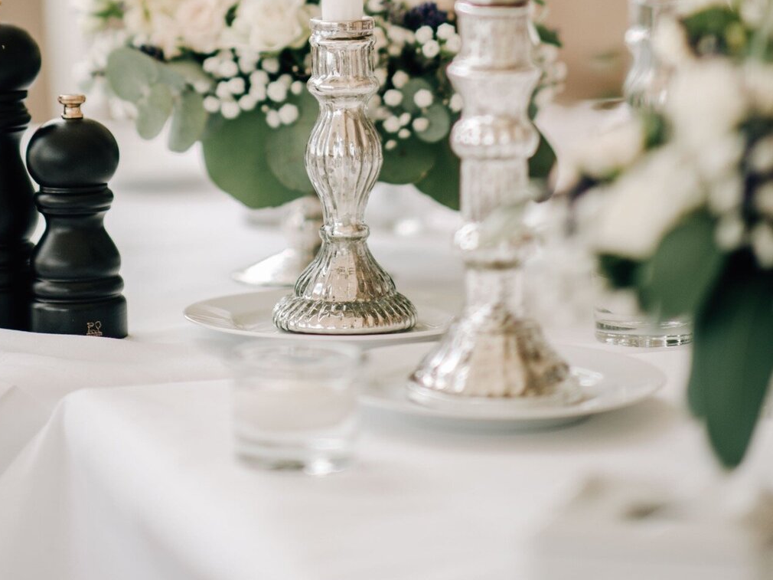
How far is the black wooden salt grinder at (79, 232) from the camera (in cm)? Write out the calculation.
Edge pixels: (71, 95), (79, 335)
Physical size ≈ 12.6 cm
Size in the image = sqrt((79 - 71)^2 + (335 - 95)^2) = 240 px
Focal length ≈ 3390 px
Depth = focal length * physical size / size in the image = 3390 * 12.6 / 240 = 178.0 cm
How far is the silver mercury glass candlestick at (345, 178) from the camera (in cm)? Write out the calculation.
Edge pixels: (345, 20), (345, 335)
Physical size ≈ 16.5 cm
Size in the image = 335 - 20 = 315 px
Depth = focal length * physical size / size in the image = 3390 * 16.5 / 315 = 177.6 cm
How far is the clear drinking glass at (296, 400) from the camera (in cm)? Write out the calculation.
Edge pixels: (296, 344), (296, 470)
Physical size ≈ 5.8 cm
Size in the image = 470 - 344 = 126 px
Depth = focal length * physical size / size in the image = 3390 * 5.8 / 126 = 156.0 cm
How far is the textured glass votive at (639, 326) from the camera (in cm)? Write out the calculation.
Edge pixels: (594, 315), (691, 332)
Physical size ≈ 5.2 cm
Size in the image = sqrt((691 - 594)^2 + (332 - 315)^2) = 98 px
Depth = focal length * physical size / size in the image = 3390 * 5.2 / 98 = 179.9 cm
